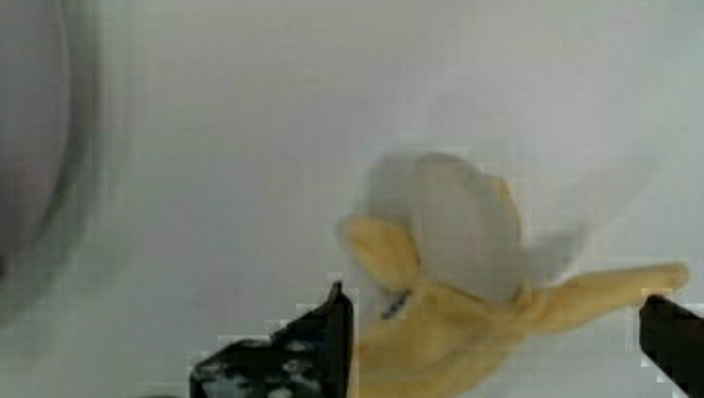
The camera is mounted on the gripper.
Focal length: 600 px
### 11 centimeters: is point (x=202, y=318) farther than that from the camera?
Yes.

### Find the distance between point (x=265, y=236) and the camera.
Around 22.3 centimeters.

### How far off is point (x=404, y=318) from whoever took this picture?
Around 21.1 centimeters.

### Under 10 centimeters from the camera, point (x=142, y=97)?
No.

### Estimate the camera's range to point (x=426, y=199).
Around 21.1 centimeters.

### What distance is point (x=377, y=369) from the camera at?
Around 21.0 centimeters.

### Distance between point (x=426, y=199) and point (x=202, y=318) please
Around 9.2 centimeters.

